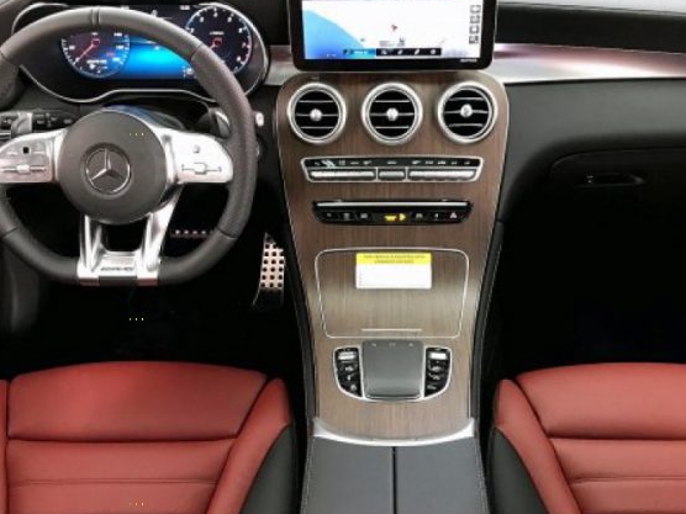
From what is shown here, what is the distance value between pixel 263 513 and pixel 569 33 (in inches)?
41.8

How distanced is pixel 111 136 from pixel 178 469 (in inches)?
23.1

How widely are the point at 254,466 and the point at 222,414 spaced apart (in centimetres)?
13

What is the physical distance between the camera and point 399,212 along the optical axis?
1.52 meters

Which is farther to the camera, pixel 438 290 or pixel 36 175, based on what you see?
pixel 438 290

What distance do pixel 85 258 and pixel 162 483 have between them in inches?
16.3

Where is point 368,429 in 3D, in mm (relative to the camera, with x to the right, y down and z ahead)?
(46, 308, 1390)

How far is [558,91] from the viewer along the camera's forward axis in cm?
154

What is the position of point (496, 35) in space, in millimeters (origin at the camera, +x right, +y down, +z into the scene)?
(302, -437, 1520)

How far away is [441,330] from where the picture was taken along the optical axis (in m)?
1.50

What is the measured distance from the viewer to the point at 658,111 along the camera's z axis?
5.08 ft

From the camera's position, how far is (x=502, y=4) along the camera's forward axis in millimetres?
1495

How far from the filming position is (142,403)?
1465 mm

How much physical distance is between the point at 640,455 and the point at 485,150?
2.05 feet

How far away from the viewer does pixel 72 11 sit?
121cm

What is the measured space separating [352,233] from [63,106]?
621mm

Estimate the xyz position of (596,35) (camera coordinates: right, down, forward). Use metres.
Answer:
(0.50, -0.44, 1.51)

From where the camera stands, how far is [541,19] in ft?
4.91

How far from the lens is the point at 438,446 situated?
1.36 m

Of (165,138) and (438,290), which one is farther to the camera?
(438,290)
